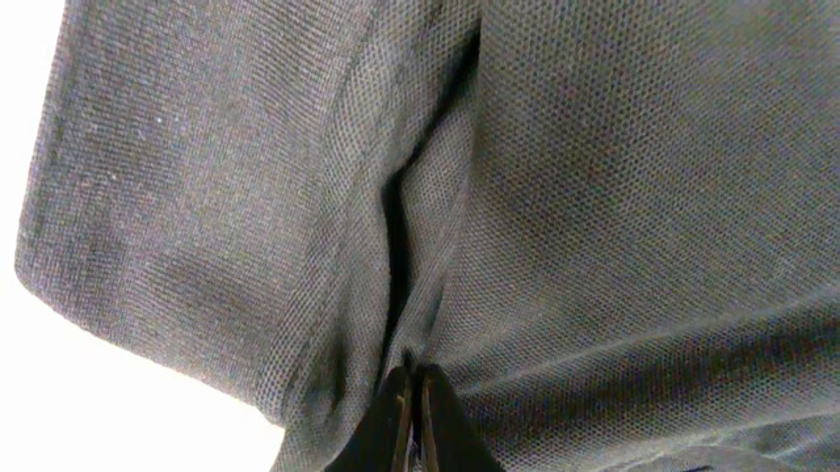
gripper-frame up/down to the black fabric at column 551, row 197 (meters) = up: 0.04
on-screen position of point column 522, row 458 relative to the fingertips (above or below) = below
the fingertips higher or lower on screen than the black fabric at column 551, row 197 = lower
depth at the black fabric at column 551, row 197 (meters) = 0.08
